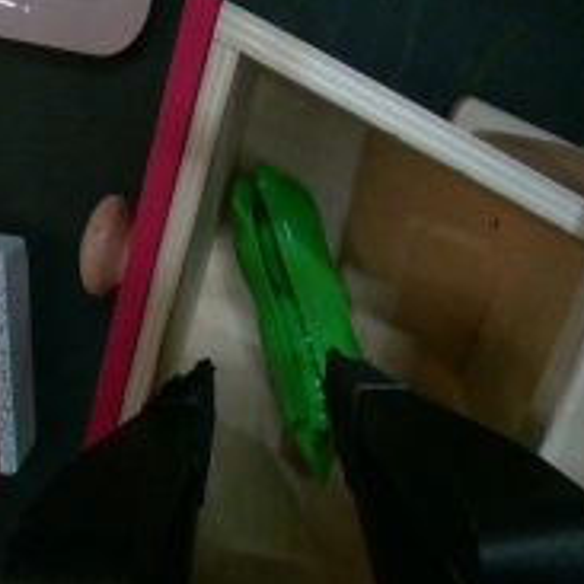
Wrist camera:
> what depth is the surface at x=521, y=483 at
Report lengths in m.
0.079 m.
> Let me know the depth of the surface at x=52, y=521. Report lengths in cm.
7.1 cm.
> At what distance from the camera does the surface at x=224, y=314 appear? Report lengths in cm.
19.3 cm.
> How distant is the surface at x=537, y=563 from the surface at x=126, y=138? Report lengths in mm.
160 mm.
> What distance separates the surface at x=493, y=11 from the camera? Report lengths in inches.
7.1 in.
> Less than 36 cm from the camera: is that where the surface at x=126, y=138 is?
Yes.
